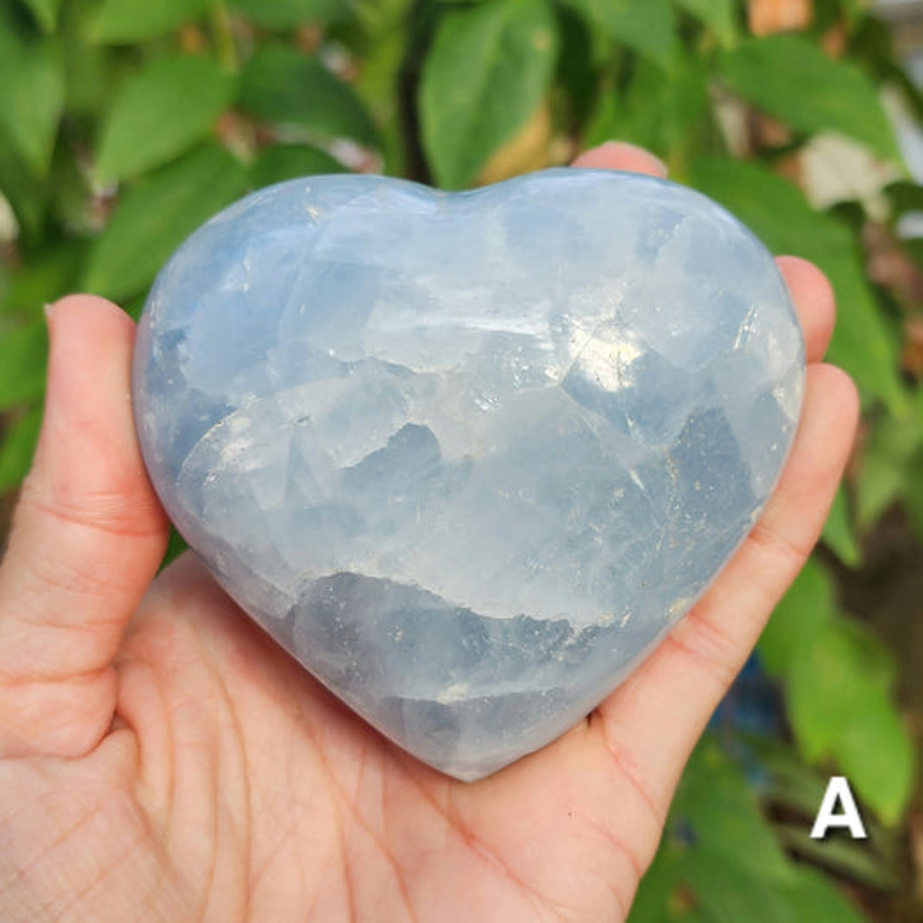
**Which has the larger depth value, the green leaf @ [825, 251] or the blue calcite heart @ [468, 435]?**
The green leaf

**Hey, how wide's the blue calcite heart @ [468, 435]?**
4.2 in

